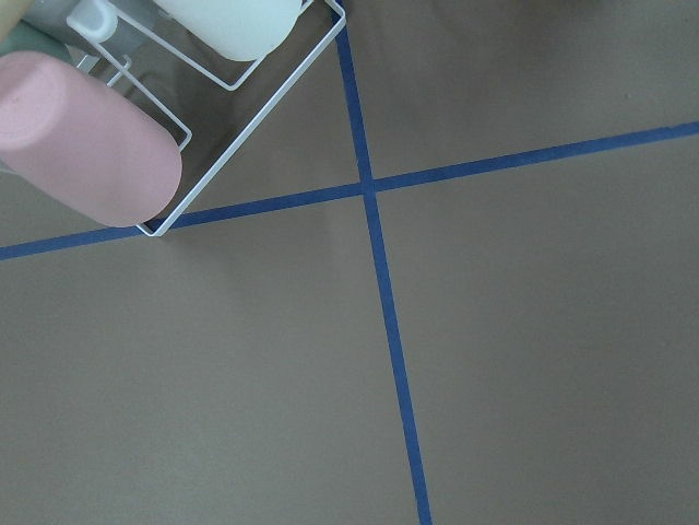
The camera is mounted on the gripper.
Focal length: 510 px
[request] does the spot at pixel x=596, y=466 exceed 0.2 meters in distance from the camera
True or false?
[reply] true
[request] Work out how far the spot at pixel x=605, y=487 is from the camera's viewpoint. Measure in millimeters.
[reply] Close to 397 millimeters.
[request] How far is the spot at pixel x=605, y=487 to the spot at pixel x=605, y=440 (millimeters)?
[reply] Looks like 38 millimeters.
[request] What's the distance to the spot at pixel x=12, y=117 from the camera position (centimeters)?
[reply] I'd estimate 23.8 centimeters.
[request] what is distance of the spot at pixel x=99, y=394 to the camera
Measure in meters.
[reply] Estimated at 0.409 meters.
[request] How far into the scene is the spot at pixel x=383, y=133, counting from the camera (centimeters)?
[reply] I'd estimate 39.1 centimeters.
